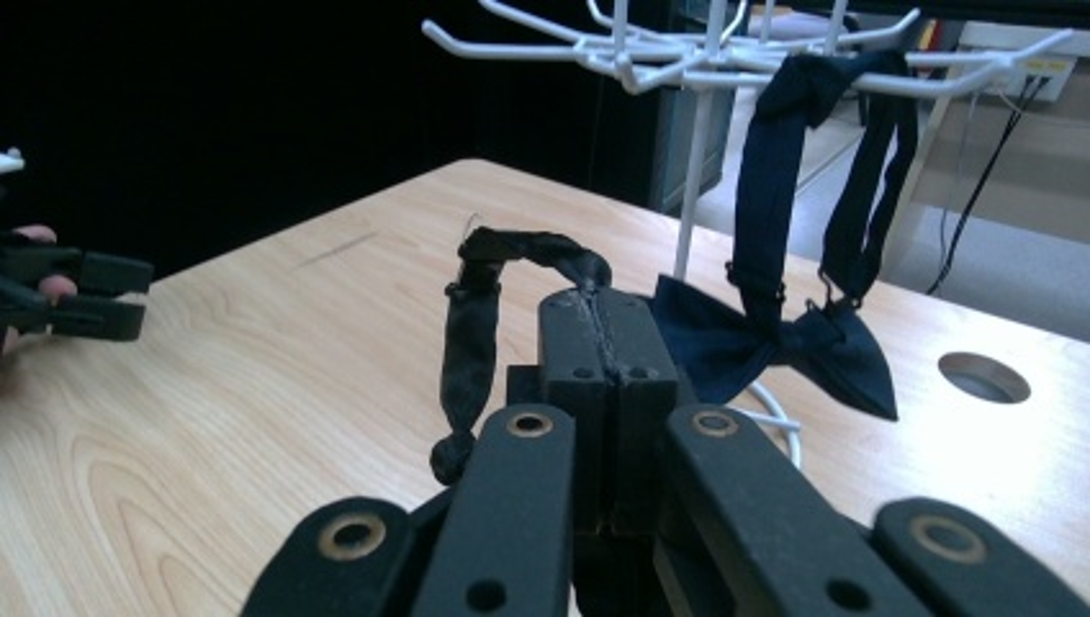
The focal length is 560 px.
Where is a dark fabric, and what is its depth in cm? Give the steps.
Location: (723, 343)
Endpoints: (773, 363), (796, 57)
Span in the image = √((796 - 773)² + (363 - 57)²) = 307 px
Physical span ≈ 10.2 cm
Depth = focal length · physical span / span in the image = 560 · 10.2 / 307 = 18.6 cm
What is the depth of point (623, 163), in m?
1.52
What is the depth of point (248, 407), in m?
0.34
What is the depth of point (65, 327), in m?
0.31
